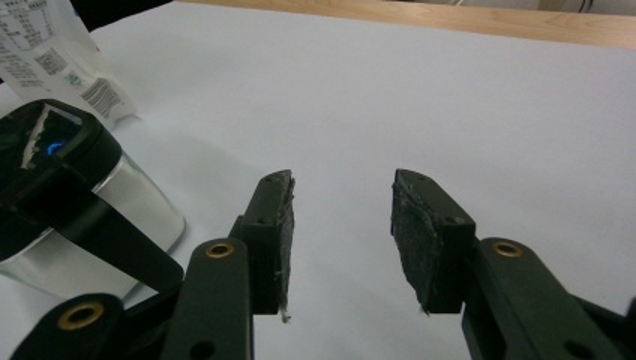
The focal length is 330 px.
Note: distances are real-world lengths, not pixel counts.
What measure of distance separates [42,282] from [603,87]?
33.5cm

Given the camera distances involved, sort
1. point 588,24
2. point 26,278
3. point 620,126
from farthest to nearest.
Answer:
point 588,24, point 620,126, point 26,278

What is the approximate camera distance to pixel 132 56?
40.5 centimetres

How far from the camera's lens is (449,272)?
0.074m

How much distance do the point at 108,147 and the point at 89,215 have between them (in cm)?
3.3

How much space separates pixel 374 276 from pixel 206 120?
19.8 centimetres

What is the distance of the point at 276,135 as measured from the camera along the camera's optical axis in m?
0.248

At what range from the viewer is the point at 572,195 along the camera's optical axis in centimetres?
16.6

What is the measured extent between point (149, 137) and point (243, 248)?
0.255m

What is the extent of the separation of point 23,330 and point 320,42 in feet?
1.036

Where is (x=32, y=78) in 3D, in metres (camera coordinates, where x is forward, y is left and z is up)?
(0.264, 0.232, 0.082)

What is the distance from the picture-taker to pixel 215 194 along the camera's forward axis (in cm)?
22.2

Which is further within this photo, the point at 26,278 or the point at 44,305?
the point at 44,305

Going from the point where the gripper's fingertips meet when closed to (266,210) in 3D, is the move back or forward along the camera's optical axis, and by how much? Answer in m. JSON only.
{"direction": "back", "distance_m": 0.034}

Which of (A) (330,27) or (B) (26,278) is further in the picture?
(A) (330,27)

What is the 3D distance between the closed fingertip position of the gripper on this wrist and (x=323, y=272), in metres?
0.070

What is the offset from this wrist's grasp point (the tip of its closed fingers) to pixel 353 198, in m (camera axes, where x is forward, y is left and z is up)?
(0.083, -0.013, -0.005)

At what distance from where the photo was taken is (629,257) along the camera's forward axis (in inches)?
5.62

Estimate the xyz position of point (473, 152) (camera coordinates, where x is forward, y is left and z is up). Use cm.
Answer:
(19.8, -9.5, 1.7)

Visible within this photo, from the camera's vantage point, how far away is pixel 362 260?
0.169 meters

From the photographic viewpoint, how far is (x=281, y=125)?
255 mm

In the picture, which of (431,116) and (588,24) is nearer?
(431,116)

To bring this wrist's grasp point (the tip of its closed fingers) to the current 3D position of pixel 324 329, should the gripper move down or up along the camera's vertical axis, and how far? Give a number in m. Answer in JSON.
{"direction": "down", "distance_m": 0.063}

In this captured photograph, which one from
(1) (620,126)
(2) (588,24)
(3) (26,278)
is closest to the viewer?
(3) (26,278)

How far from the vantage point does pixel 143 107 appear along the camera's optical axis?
1.047 ft

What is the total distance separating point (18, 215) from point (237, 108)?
0.184 m

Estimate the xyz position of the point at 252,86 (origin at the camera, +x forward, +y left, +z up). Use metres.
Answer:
(0.300, 0.060, 0.086)
